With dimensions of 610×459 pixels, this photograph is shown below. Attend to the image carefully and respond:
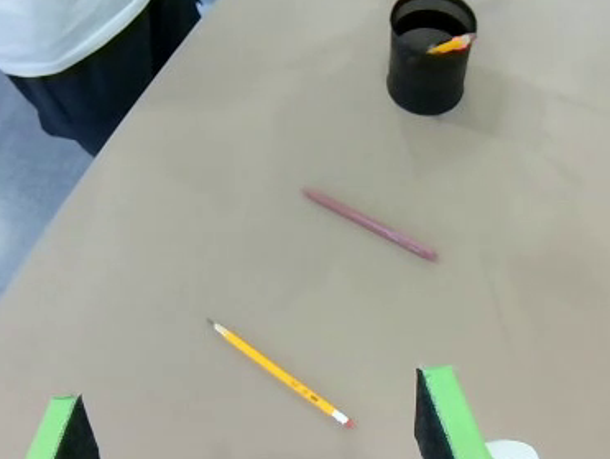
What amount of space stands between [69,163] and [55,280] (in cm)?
131.6

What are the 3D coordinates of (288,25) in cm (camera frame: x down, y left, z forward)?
(-23.7, 1.6, 66.7)

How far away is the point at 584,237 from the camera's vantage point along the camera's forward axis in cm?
53.8

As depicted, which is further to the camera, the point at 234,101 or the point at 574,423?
the point at 234,101

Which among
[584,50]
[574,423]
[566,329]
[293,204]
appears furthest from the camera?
[584,50]

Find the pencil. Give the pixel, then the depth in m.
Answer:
(278,372), 0.509 m

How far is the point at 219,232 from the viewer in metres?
0.57

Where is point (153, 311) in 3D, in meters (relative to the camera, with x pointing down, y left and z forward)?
(0.078, 0.142, 0.547)

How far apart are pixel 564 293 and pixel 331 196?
0.794ft

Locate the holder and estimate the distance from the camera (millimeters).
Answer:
[431, 51], 512 millimeters

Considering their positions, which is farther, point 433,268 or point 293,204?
point 293,204

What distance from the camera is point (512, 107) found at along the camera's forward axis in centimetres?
59.9

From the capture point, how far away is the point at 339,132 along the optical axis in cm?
60.4

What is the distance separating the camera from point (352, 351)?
51.7 centimetres

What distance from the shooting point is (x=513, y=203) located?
1.831ft

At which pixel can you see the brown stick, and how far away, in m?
(372, 224), 0.558 m

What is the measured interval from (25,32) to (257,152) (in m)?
0.41

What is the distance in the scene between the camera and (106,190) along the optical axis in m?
0.60

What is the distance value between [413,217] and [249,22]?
30.8cm

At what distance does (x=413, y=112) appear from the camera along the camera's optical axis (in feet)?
1.99
